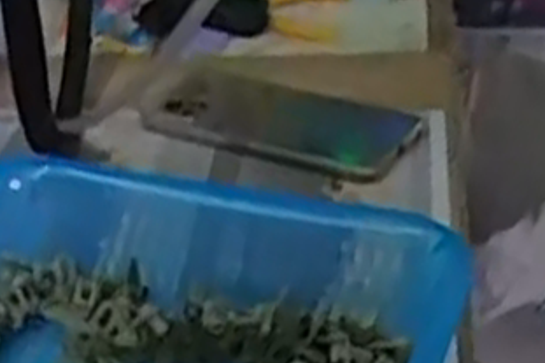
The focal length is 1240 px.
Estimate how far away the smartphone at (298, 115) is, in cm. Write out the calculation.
Edges: (160, 91), (404, 154)
Real size across the view ~ 15.5 cm
Apparent size = sqrt((404 - 160)**2 + (154 - 91)**2) = 252 px
Depth = focal length * real size / apparent size = 1240 * 15.5 / 252 = 76.3 cm
